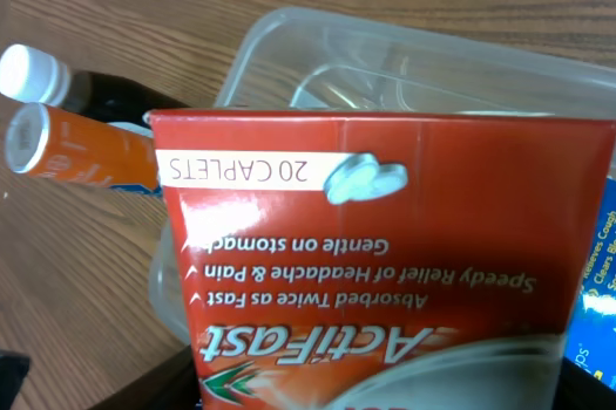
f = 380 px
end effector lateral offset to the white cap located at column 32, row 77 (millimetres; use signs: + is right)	-179
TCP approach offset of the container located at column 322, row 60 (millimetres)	204
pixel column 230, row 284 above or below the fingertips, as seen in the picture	above
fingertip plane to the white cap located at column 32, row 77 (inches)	5.5
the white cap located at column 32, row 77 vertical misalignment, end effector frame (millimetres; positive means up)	51
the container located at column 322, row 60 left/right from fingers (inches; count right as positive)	-1.2
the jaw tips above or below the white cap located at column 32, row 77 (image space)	below
